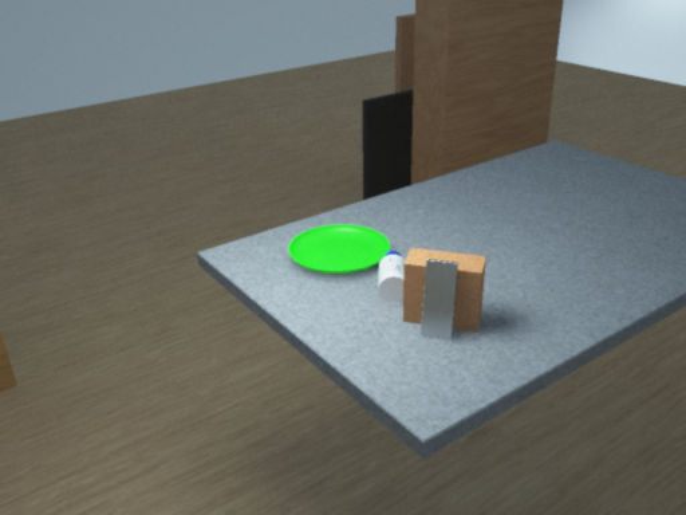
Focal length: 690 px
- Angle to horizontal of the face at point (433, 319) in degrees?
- 76°
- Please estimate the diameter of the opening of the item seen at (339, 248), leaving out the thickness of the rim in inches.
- 7 inches
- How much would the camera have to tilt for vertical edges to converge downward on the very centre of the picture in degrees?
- 62°
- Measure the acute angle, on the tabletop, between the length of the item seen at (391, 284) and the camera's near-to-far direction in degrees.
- 4°
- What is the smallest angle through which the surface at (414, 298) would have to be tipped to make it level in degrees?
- 90°
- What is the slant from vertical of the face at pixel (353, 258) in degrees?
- 90°
